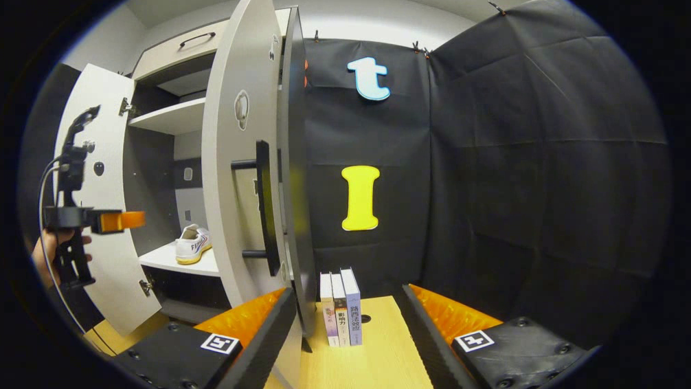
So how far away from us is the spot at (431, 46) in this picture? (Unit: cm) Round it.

92 centimetres

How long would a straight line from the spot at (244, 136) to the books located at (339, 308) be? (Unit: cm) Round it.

53 centimetres

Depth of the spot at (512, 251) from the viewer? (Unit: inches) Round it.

23 inches

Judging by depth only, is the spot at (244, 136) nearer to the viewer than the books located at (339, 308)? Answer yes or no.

yes

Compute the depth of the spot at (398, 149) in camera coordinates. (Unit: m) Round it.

0.95 metres

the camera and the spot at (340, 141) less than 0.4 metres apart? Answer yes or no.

no

